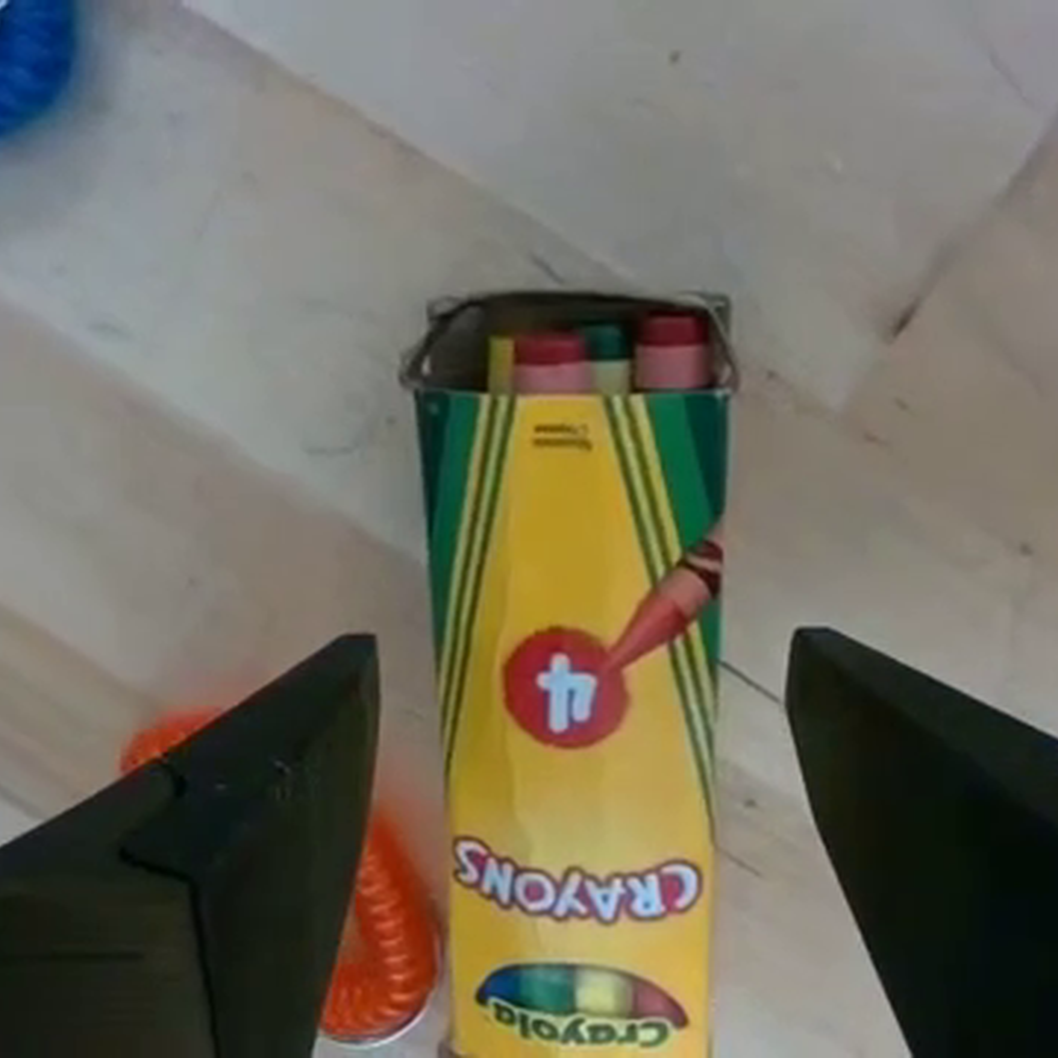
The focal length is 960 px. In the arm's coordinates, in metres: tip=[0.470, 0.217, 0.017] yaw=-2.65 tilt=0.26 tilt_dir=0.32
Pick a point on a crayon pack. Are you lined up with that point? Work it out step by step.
Crayon pack: pixel (574, 706)
Where the gripper would land: (607, 683)
Error right in the picture ≈ -0.004 m
Error up in the picture ≈ -0.003 m
Picture right, in the arm's axes = (cos(yaw), sin(yaw)) = (cos(-2.65), sin(-2.65)) = (-0.882, -0.472)
Picture up, in the arm's axes = (-sin(yaw), cos(yaw)) = (0.472, -0.882)
Move = error right × picture right + error up × picture up = -0.004 × (-0.882, -0.472) + (-0.003) × (0.472, -0.882) = (0.002, 0.005) m
Goal = tip + move = (0.470, 0.217) + (0.002, 0.005) = (0.472, 0.222) m
Distance to move = √(0.002² + 0.005²) = 0.005 m
Lined up (within 0.02 m)? 0.005 < 0.02, so yes
